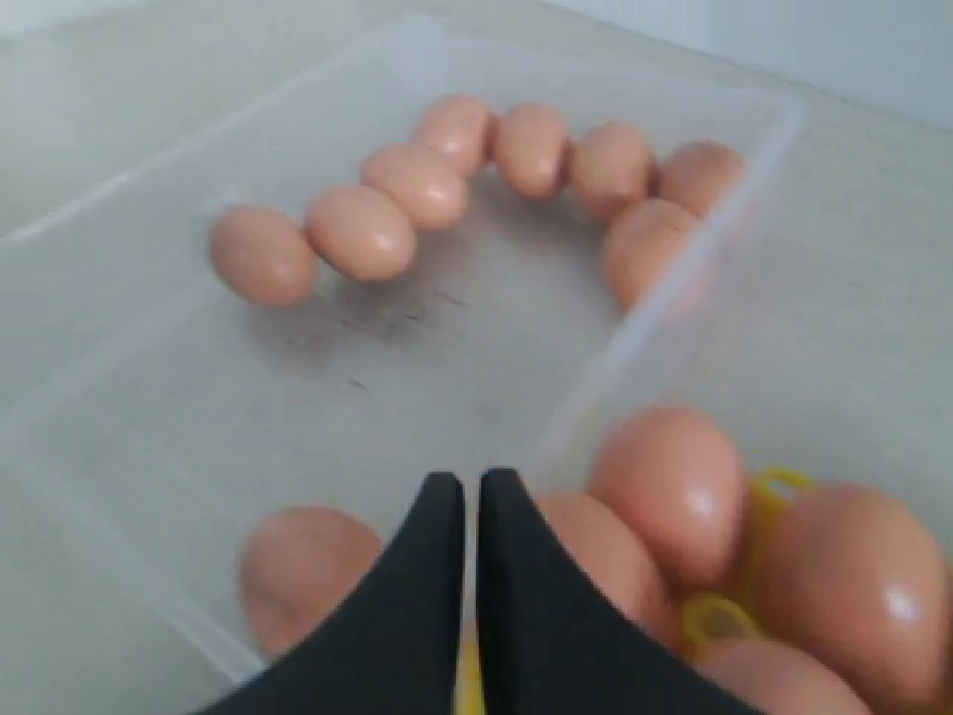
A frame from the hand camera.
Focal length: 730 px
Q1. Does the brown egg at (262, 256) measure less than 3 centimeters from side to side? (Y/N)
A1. N.

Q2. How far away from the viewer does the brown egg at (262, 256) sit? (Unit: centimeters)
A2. That's 31.7 centimeters.

